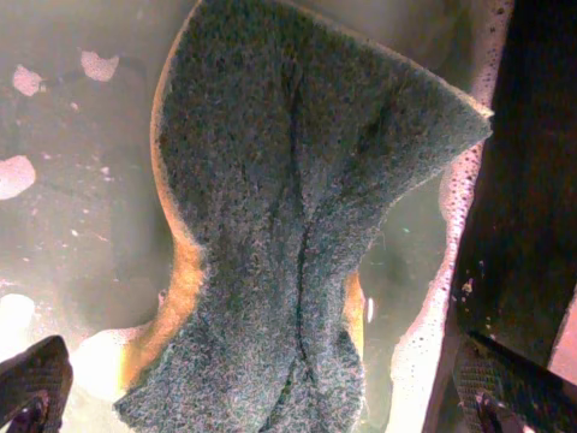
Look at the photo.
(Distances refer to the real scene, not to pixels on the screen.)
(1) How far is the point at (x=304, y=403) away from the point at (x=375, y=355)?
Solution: The point at (x=304, y=403) and the point at (x=375, y=355) sit about 3.7cm from each other.
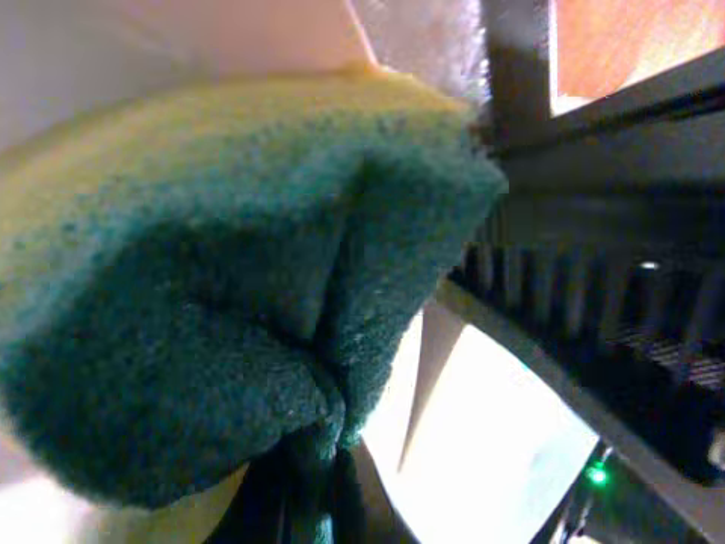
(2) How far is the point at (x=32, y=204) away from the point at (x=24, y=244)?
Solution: The point at (x=32, y=204) and the point at (x=24, y=244) sit about 0.6cm from each other.
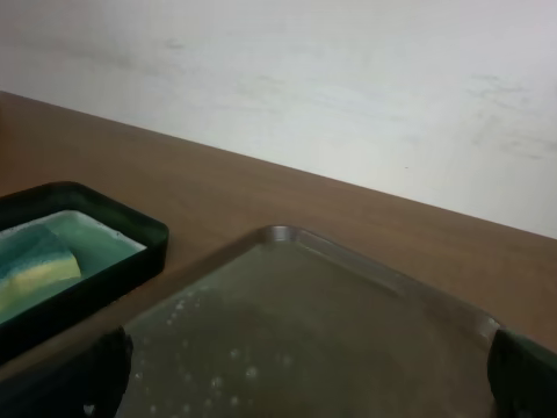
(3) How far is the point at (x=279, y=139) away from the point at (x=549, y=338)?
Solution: The point at (x=279, y=139) and the point at (x=549, y=338) sit about 49.5cm from each other.
